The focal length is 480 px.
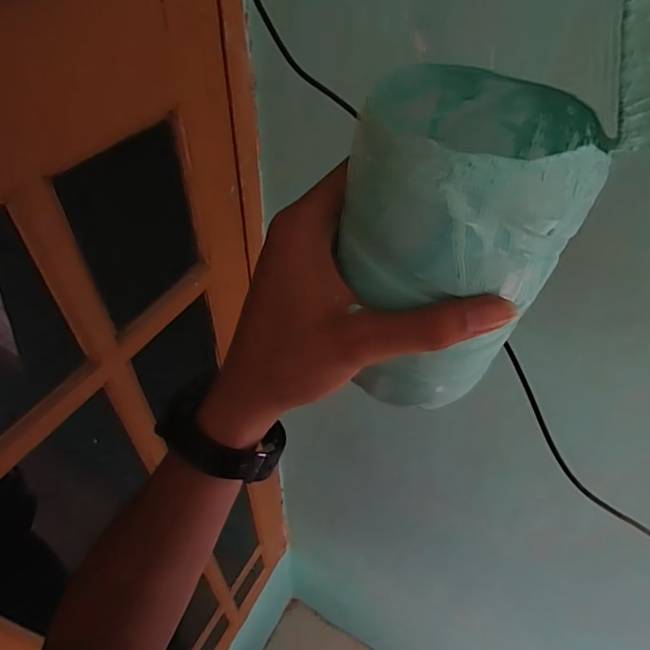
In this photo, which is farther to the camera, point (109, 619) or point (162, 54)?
point (162, 54)

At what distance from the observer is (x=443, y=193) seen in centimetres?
15.6

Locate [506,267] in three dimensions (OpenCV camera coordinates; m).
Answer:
(0.066, -0.021, 0.177)

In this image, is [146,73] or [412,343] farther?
[146,73]

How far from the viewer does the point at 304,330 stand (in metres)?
0.204

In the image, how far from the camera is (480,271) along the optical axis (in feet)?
0.579

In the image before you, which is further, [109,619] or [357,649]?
[357,649]

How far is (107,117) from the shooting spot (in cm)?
33.2

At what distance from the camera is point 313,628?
168.5 cm

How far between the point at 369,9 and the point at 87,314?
31.9 centimetres

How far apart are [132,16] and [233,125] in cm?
14.1

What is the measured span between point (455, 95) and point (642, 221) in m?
0.256

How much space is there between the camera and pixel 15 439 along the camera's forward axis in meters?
0.374

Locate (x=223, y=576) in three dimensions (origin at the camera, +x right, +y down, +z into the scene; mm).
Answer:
(-213, 526, 1012)

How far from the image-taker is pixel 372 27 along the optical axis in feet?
1.188

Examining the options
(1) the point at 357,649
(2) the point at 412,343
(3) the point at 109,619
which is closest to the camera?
(2) the point at 412,343

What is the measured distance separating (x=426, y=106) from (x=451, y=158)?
0.071m

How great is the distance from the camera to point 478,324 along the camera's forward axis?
0.186 meters

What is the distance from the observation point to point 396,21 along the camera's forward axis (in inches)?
13.92

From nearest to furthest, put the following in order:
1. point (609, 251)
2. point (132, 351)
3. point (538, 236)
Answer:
point (538, 236)
point (609, 251)
point (132, 351)

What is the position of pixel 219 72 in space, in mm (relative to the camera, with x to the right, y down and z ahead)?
(-88, -212, 406)

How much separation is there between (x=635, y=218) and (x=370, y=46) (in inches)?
9.58

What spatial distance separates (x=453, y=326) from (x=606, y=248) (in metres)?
0.280
